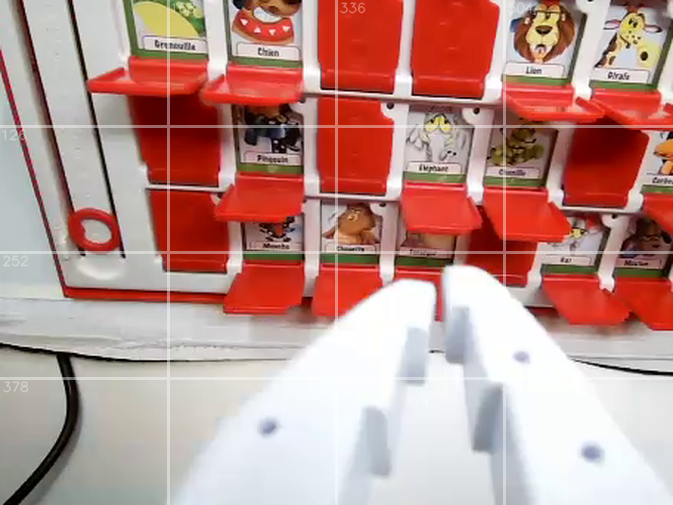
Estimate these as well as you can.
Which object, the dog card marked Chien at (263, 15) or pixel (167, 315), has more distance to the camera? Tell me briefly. Pixel (167, 315), I'd say.
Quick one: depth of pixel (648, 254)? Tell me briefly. Roughly 21 cm.
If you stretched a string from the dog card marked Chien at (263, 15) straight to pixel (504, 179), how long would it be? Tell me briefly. Straight line: 11 cm.
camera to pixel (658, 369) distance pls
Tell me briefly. About 23 cm from the camera.
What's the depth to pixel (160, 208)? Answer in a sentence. I'd say 20 cm.
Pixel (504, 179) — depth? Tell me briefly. Roughly 20 cm from the viewpoint.
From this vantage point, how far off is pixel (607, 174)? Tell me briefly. Maybe 19 cm.
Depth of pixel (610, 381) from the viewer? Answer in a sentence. It's roughly 24 cm from the lens.
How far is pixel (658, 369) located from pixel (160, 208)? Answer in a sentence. They're about 23 cm apart.
